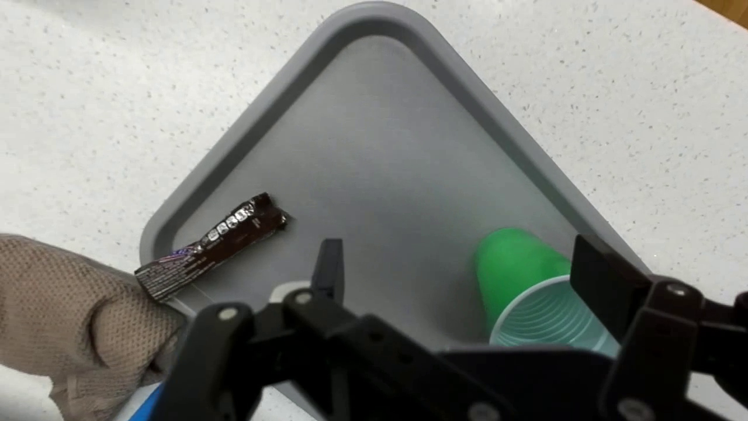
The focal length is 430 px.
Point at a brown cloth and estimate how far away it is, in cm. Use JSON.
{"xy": [75, 310], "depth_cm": 31.7}
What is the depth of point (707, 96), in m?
0.317
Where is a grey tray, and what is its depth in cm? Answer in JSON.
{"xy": [374, 152], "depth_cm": 33.1}
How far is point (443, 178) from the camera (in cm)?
33.7
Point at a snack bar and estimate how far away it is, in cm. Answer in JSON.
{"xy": [219, 245], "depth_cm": 32.4}
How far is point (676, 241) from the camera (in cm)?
35.3
